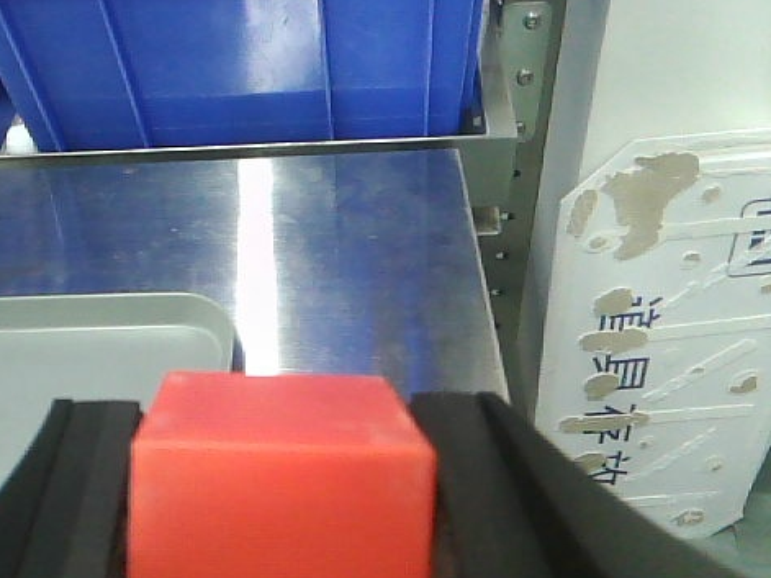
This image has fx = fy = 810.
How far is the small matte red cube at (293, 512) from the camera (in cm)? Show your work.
True size ~ 3.3 cm
Edges: (130, 512), (434, 512)
Apparent size = 434 - 130 = 304 px
Distance from the camera = focal length * true size / apparent size = 810 * 3.3 / 304 = 8.8 cm
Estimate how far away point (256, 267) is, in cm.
46.6
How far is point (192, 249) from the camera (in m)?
0.487
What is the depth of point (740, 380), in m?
0.995
